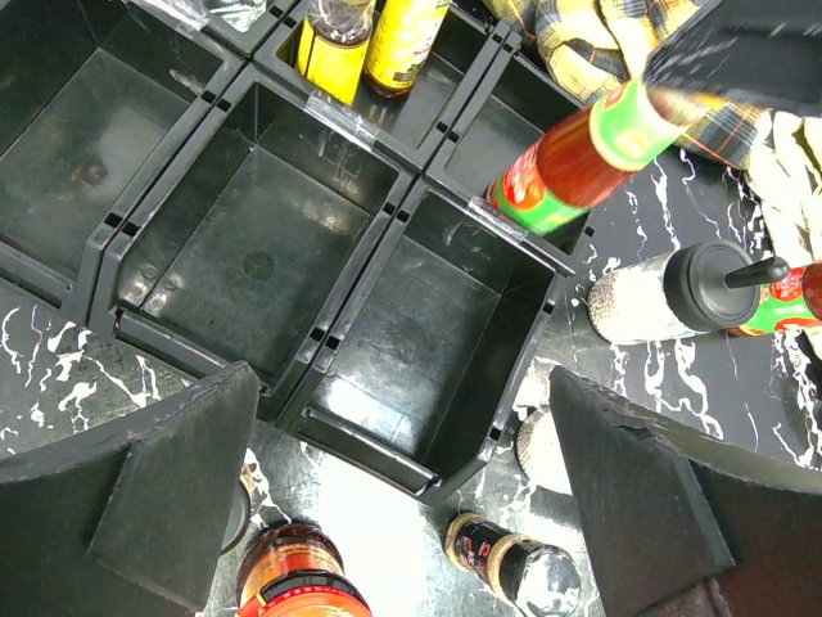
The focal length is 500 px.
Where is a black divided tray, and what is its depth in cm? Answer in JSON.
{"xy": [238, 257], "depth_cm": 34.8}
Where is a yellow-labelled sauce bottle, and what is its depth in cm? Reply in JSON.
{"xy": [409, 25], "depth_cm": 32.9}
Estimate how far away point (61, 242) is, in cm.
31.8
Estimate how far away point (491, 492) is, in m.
0.376
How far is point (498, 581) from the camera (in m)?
0.284
